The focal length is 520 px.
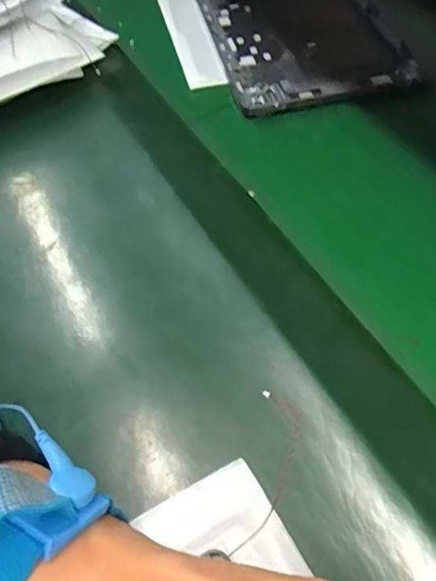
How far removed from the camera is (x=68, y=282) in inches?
12.67

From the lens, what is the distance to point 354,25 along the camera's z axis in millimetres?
476

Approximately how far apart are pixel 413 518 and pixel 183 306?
6.28 inches

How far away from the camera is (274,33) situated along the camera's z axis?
19.01 inches

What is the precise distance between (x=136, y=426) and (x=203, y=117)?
0.811 ft

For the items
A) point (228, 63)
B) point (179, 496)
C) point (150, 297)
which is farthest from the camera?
point (228, 63)

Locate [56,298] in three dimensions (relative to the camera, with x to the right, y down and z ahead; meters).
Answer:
(-0.098, 0.005, 0.318)

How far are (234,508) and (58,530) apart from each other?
0.299 ft

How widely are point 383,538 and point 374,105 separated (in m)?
0.321

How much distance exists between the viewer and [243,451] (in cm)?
25.3

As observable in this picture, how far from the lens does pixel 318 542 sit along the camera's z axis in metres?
0.226

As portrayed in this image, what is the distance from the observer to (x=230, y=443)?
0.257m

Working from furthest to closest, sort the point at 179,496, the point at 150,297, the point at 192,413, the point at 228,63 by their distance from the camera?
the point at 228,63 > the point at 150,297 > the point at 192,413 > the point at 179,496

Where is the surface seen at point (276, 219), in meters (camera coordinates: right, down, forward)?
(0.038, -0.046, 0.334)

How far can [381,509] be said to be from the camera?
0.747 feet

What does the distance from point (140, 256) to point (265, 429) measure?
0.437 ft

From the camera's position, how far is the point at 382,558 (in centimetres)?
22.0

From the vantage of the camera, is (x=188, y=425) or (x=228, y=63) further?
(x=228, y=63)

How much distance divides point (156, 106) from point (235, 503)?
0.984 ft

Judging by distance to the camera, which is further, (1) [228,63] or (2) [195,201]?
(1) [228,63]

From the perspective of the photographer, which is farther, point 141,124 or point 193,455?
point 141,124

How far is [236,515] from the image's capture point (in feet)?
0.768

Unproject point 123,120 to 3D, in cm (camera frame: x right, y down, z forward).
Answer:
(-7.3, -13.3, 40.2)
